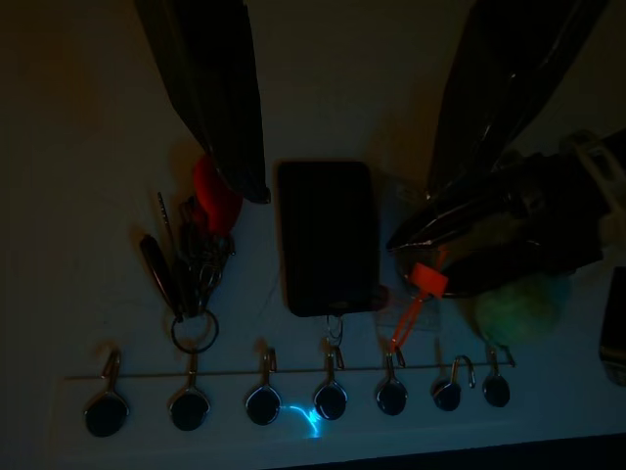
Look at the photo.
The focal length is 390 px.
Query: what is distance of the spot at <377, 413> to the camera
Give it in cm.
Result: 26.9 centimeters.
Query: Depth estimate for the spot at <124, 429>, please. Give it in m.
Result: 0.225 meters.
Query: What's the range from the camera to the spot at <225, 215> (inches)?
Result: 9.6 inches.
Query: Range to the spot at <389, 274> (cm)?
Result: 28.9 centimeters.
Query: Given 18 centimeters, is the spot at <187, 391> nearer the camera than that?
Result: No.
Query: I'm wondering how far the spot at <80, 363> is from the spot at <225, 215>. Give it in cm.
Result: 12.0 centimeters.
